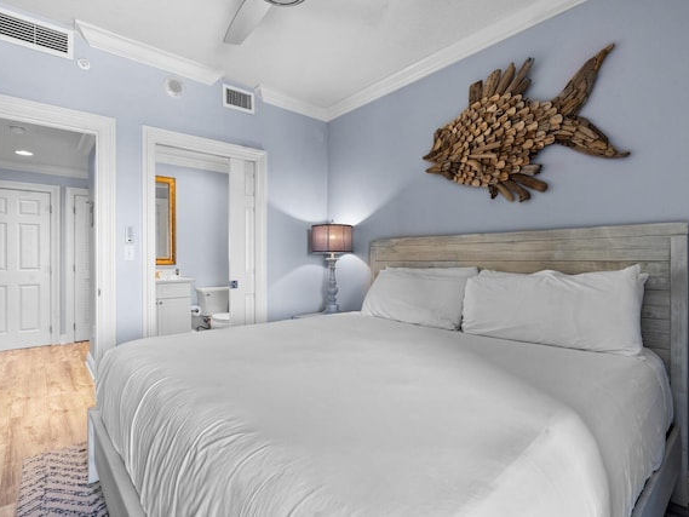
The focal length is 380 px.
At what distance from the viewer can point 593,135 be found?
200cm

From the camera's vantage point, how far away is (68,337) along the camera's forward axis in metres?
4.97

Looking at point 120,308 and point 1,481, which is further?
point 120,308

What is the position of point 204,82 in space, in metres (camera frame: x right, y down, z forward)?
(-1.10, -1.37, 2.94)

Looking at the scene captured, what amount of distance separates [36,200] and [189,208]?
6.38 ft

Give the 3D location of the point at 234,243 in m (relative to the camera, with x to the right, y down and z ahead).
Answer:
(-0.97, -0.13, 3.31)

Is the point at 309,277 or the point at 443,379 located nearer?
the point at 443,379

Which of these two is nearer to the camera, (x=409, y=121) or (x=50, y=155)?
(x=409, y=121)

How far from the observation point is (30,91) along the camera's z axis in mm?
2218

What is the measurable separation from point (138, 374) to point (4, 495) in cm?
115

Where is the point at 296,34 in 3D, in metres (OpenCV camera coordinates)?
(-0.32, -1.47, 2.50)

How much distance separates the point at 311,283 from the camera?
371cm

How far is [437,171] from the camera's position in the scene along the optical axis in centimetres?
274

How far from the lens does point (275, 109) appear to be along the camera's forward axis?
341cm

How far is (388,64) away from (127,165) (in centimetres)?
202

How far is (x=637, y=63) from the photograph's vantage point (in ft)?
6.27

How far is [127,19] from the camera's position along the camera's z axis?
2.31m

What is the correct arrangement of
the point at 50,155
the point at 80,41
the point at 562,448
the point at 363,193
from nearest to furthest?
the point at 562,448 < the point at 80,41 < the point at 363,193 < the point at 50,155

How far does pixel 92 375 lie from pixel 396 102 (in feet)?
12.3

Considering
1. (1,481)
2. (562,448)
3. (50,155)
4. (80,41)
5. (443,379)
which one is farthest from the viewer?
(50,155)

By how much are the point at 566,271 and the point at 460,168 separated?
0.94 m

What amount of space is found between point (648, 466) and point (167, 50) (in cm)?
338

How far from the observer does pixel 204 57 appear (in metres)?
2.75
